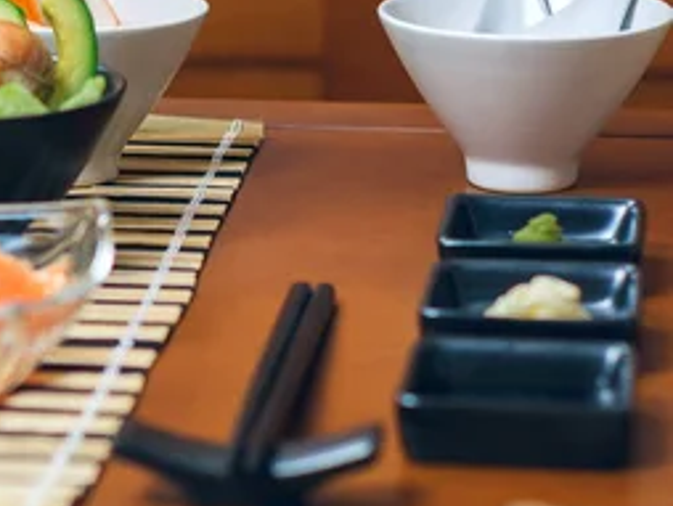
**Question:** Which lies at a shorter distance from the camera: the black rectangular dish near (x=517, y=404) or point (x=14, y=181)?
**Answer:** black rectangular dish near (x=517, y=404)

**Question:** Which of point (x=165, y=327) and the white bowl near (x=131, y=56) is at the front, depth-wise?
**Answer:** point (x=165, y=327)

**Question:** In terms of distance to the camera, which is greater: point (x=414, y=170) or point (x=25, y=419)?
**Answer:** point (x=414, y=170)

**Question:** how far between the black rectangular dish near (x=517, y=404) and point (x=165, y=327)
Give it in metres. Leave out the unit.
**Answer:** 0.18

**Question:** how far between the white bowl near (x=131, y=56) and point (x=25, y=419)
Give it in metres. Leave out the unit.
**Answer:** 0.32

